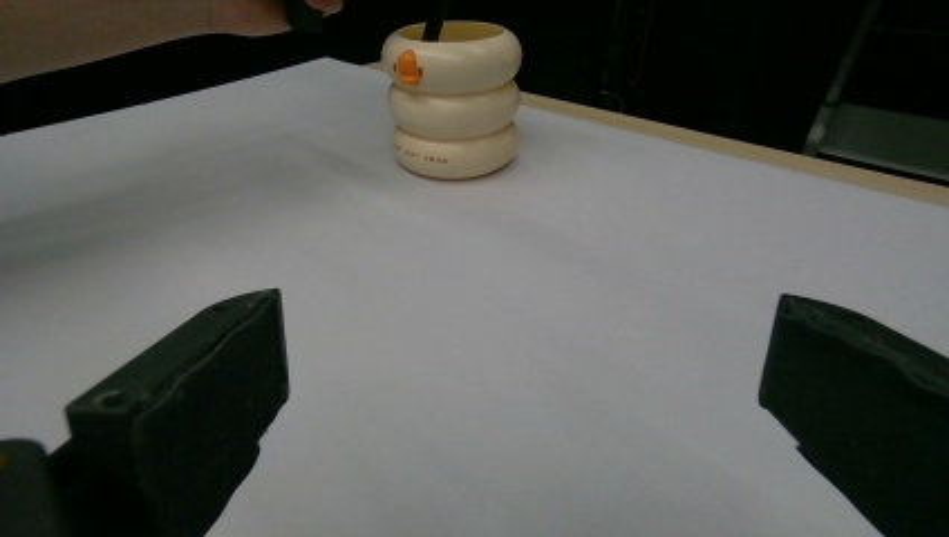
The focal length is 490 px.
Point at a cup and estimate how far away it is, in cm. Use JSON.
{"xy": [453, 88], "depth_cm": 33.1}
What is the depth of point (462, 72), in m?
0.324
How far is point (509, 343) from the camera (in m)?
0.241
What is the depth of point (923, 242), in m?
0.301
